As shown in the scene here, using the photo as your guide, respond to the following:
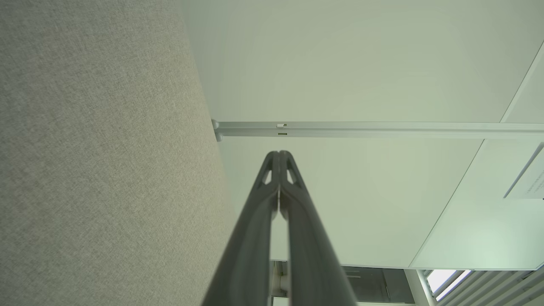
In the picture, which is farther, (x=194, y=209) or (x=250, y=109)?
(x=250, y=109)

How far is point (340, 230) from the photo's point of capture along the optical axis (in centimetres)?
100.4

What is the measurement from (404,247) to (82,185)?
4.215 feet

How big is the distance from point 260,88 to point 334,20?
28.5 cm

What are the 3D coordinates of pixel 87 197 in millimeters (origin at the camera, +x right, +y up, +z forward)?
(-153, -43, 165)

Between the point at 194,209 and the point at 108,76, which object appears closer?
the point at 108,76

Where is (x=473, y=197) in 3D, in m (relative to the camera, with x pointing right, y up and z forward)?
(0.838, -0.213, 0.827)

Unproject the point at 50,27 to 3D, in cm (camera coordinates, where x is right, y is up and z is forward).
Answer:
(-15.6, 8.4, 13.5)

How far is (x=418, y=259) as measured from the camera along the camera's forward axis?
3.512 feet

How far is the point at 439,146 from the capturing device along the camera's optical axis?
722 mm

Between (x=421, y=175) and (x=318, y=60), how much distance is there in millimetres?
602

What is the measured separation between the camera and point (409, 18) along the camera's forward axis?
1.768 feet

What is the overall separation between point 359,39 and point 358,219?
756mm

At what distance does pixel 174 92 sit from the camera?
0.292 m

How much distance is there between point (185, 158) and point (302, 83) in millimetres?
461

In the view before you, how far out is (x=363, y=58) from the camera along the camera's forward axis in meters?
0.600

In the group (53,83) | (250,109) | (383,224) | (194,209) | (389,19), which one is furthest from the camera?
(383,224)

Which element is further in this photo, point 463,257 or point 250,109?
point 463,257

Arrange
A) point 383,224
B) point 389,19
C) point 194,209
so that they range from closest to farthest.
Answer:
point 194,209 < point 389,19 < point 383,224

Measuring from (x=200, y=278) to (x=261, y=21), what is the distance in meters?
0.625

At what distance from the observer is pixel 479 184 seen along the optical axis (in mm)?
793

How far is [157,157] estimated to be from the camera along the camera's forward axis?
9.85 inches

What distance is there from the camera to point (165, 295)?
26.5 cm
